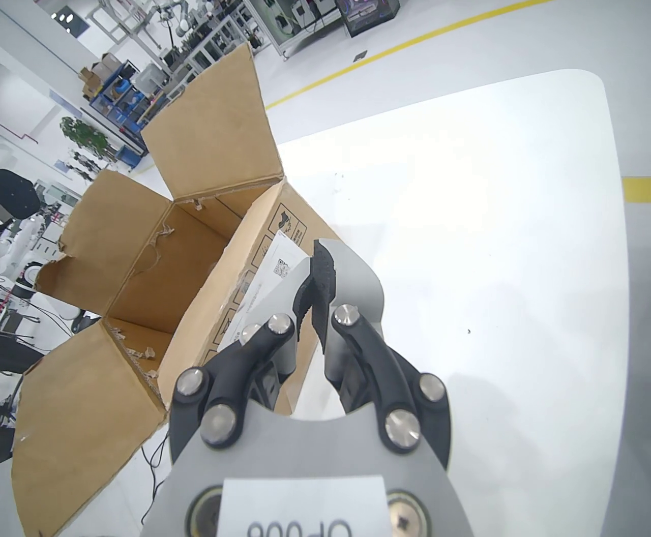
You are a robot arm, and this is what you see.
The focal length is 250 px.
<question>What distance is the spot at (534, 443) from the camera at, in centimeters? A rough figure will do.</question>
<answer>roughly 17 cm</answer>
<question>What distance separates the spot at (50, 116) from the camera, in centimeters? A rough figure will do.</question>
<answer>roughly 434 cm</answer>
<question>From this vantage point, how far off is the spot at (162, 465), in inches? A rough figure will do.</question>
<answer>roughly 46 in</answer>
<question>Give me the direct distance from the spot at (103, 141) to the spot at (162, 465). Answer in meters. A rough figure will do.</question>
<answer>roughly 6.14 m</answer>
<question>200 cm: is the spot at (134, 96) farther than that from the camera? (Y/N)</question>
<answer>Y</answer>
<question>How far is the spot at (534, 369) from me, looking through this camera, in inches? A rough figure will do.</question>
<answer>roughly 7 in</answer>
